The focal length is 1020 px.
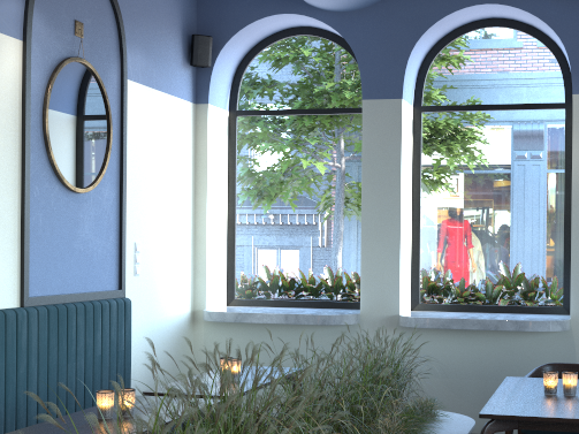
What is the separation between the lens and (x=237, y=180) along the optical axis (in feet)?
29.1

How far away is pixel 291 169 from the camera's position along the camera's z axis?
28.6 ft

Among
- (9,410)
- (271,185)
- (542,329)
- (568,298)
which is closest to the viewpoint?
(9,410)

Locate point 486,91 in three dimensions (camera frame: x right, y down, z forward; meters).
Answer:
(1.60, -1.02, 8.26)

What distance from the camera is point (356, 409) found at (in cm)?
483

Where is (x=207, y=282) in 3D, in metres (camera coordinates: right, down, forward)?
(-0.67, 0.54, 8.43)

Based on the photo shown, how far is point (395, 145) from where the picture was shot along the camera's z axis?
7.96 m

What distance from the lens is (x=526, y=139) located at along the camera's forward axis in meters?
8.15

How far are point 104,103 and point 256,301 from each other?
8.38 feet

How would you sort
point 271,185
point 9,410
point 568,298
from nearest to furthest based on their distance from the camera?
point 9,410 → point 568,298 → point 271,185

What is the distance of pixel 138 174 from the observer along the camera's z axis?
24.4 ft

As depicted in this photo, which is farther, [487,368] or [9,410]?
[487,368]

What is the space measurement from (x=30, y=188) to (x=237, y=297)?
310cm

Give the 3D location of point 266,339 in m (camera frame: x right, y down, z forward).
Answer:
(-0.18, 0.99, 8.22)

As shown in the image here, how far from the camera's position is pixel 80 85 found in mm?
6598

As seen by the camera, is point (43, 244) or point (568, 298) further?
point (568, 298)

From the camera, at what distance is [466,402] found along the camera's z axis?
7731mm

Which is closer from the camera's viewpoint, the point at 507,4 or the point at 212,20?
the point at 507,4

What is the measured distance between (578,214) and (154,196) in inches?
125

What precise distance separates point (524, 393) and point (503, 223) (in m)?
3.05

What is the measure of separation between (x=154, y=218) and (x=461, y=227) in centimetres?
248

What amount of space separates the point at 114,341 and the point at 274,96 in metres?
2.86

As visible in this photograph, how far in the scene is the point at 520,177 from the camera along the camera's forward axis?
816 cm
